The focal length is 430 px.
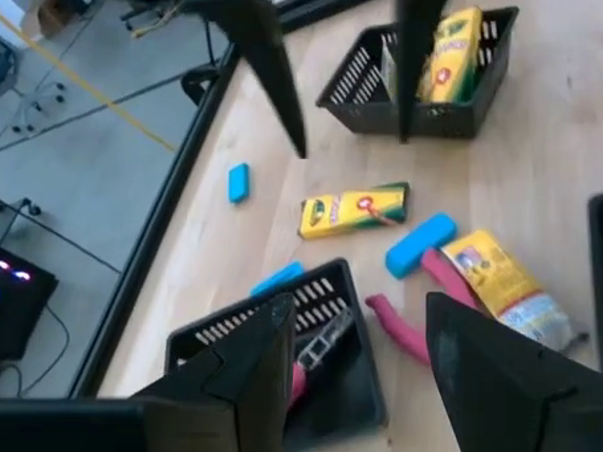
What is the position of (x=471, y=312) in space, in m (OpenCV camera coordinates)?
(0.036, 0.018, 0.090)

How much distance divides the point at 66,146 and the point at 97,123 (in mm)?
349

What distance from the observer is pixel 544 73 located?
0.362 meters

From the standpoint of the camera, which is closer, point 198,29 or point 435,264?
point 435,264

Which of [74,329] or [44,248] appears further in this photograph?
[44,248]

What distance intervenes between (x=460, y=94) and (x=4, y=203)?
4.008 metres

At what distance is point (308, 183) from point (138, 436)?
0.408 metres

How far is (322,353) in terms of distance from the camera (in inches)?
11.44

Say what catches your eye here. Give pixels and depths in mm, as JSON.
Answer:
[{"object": "yellow block", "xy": [500, 284], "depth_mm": 260}]

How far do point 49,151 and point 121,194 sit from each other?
5.392 ft

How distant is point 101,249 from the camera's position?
2.456 meters

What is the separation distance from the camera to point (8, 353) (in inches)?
87.05

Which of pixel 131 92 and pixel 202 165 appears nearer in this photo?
pixel 202 165

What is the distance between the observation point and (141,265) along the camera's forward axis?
492mm

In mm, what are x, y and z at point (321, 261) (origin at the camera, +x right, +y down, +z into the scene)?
(18, 31, 372)

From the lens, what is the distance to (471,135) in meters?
0.356

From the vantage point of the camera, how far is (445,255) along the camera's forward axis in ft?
0.966

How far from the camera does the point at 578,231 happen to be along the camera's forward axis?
0.894 ft
